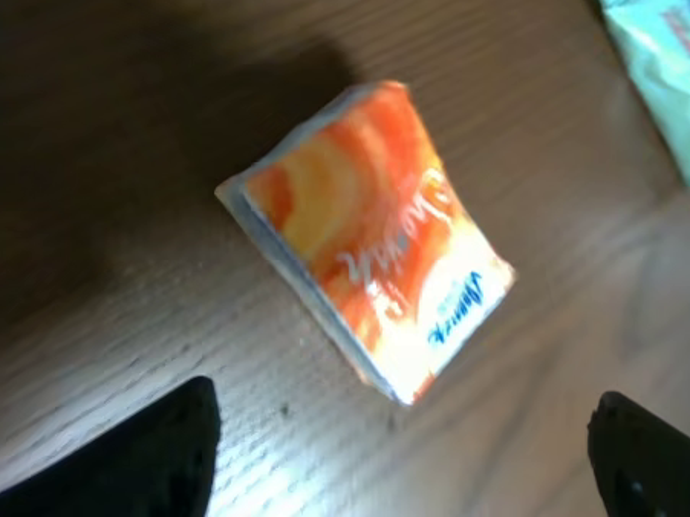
Lining my fingers up with the mint-green packet at pixel (678, 29) takes a sideways move of 0.118m to the right.
For the arm to point straight at the mint-green packet at pixel (678, 29), its up/down shift in the gripper's own frame is 0.061m up.
The estimated depth of the mint-green packet at pixel (678, 29) from the camera is 0.209m.
